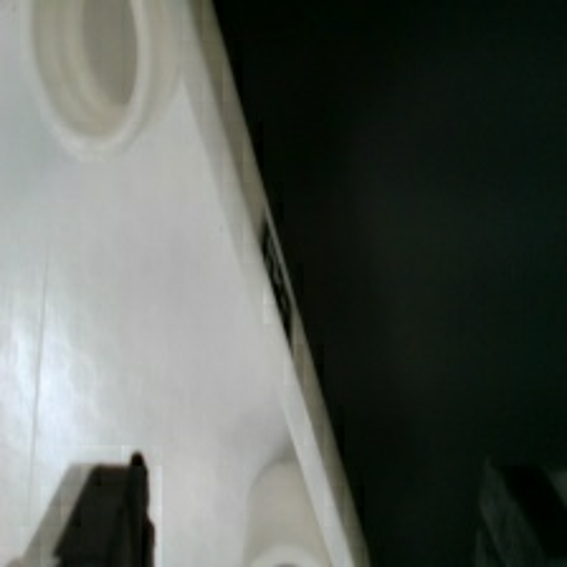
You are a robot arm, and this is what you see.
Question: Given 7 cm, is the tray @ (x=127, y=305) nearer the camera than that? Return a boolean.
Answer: False

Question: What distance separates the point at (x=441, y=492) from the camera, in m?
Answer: 0.161 m.

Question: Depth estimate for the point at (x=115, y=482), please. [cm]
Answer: 7.7 cm.

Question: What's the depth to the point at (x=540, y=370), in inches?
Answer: 5.9 in.

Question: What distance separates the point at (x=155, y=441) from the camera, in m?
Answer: 0.153 m.

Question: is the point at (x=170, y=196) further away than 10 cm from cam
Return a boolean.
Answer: True

